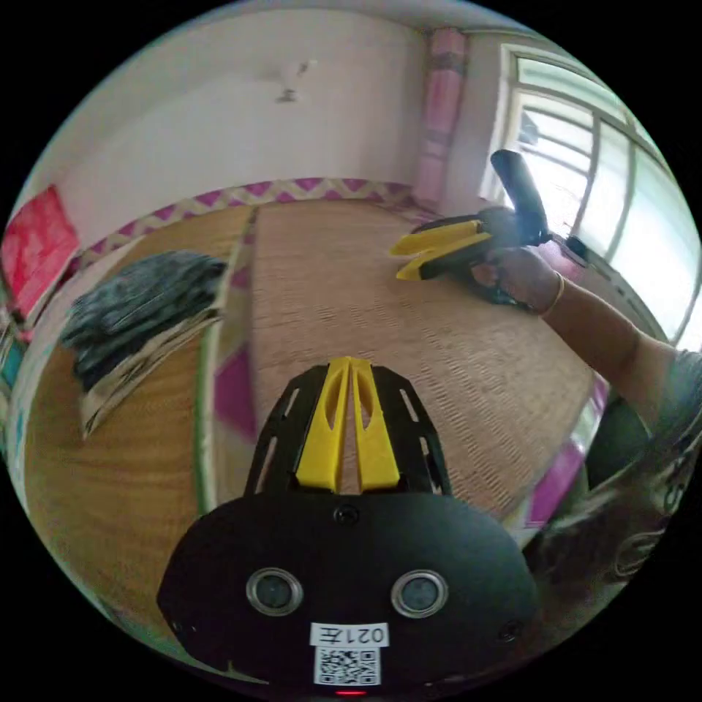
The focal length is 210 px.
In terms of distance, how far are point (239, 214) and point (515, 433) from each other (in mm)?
1745

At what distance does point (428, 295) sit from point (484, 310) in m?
0.187

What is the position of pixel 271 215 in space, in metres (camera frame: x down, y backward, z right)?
(-0.884, -1.057, -0.527)

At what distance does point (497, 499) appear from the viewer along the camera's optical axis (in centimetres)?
23.4

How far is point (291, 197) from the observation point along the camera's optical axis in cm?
143.9

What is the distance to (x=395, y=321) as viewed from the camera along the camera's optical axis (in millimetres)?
472

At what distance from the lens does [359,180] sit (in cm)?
151.6

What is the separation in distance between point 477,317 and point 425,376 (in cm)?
30.6

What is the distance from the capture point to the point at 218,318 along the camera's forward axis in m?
0.400

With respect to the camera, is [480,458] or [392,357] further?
[392,357]

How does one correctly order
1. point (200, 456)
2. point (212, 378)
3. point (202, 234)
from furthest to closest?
point (202, 234) → point (212, 378) → point (200, 456)

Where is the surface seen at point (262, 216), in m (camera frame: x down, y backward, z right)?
(-0.886, -1.050, -0.591)

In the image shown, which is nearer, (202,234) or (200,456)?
(200,456)

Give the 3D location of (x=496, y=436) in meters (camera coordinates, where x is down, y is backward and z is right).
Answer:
(0.143, -0.306, 0.253)

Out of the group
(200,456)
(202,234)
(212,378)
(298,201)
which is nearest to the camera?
(200,456)

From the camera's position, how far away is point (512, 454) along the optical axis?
0.284m

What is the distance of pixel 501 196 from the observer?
1.058m

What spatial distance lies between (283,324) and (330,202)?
4.932 ft

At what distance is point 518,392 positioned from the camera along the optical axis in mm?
372

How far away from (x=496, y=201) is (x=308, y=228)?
1472 mm

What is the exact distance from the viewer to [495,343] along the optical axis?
0.468 meters

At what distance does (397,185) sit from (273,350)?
86.36 inches
